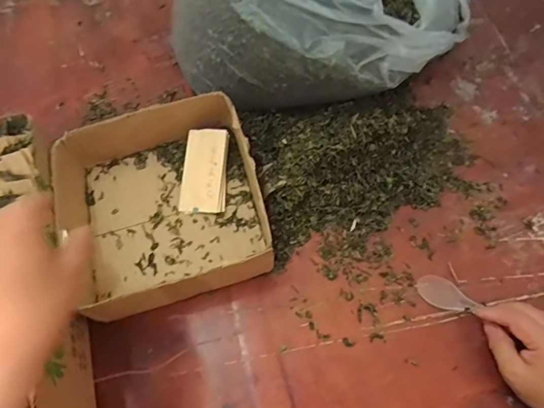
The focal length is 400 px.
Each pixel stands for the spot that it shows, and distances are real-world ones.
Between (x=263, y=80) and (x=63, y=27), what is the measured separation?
41.6cm

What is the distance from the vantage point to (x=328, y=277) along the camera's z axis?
19.00 inches

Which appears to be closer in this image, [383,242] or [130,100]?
[383,242]

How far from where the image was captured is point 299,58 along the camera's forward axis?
47.7 cm

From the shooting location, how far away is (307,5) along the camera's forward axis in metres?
0.46

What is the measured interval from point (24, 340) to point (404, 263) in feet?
1.31

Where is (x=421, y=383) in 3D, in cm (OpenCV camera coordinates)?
(16.0, 19.1, 42.8)

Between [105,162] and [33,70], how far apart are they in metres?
0.25

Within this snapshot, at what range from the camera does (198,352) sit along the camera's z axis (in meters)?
0.45

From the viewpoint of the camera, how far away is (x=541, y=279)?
48.2cm

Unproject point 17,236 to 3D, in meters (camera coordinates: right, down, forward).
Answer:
(-0.159, 0.020, 0.250)

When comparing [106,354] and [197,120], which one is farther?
[197,120]

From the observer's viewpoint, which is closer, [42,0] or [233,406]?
[233,406]

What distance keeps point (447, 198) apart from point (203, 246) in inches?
12.71

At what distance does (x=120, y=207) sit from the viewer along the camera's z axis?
1.711 ft

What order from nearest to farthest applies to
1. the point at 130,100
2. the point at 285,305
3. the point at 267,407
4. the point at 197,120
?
the point at 267,407, the point at 285,305, the point at 197,120, the point at 130,100

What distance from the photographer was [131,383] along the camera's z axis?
1.419 ft

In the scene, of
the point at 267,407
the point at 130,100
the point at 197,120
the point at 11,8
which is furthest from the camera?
the point at 11,8

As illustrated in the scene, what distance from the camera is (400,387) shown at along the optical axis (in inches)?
16.86

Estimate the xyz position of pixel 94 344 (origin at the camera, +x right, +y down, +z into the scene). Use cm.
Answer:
(-19.9, 15.8, 45.1)

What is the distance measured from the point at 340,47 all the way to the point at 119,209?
13.30 inches

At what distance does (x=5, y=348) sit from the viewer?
8.96 inches

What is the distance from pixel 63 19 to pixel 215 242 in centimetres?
51.8
